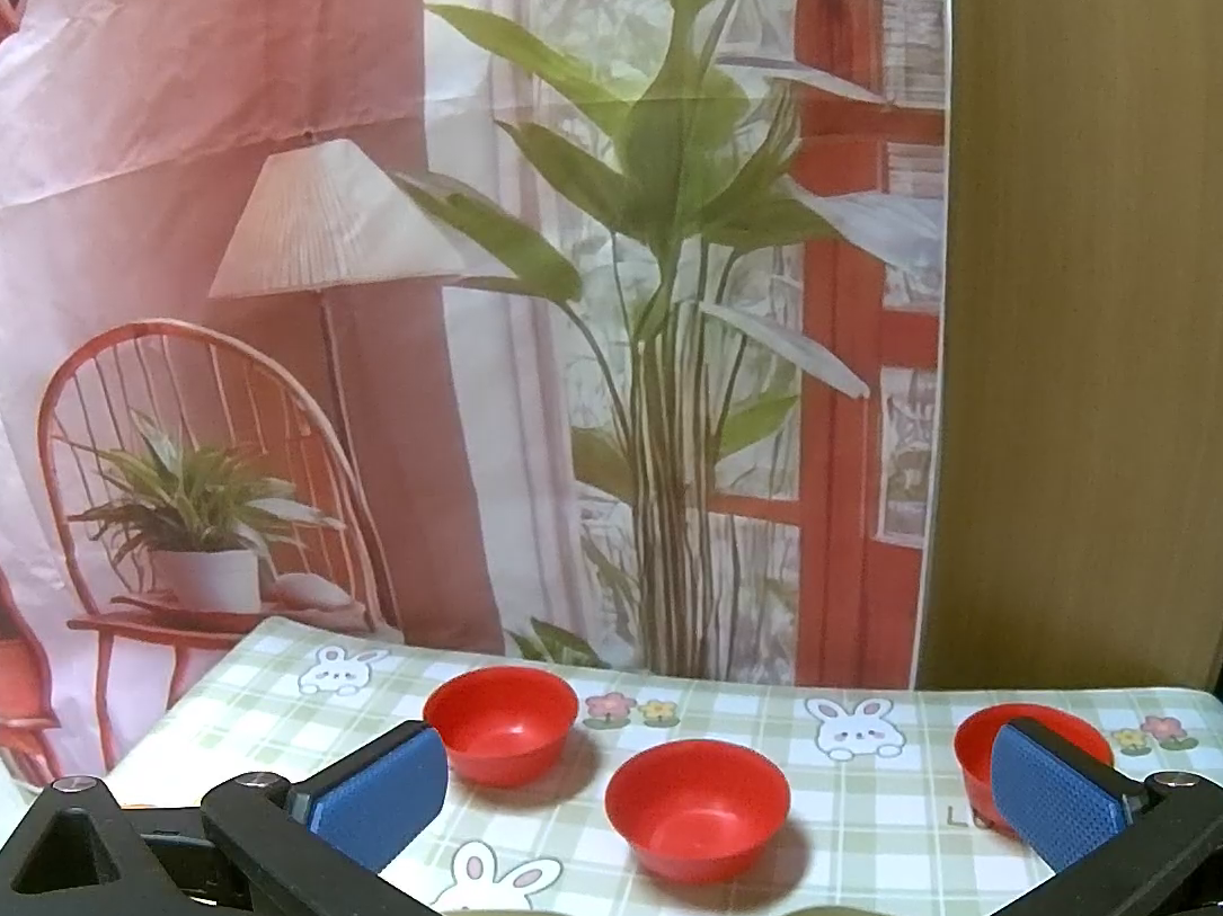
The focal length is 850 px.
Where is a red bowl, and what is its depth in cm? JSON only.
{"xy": [698, 806], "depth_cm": 56.0}
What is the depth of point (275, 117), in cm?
57.6
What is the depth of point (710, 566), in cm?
73.4
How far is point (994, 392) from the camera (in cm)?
67.5
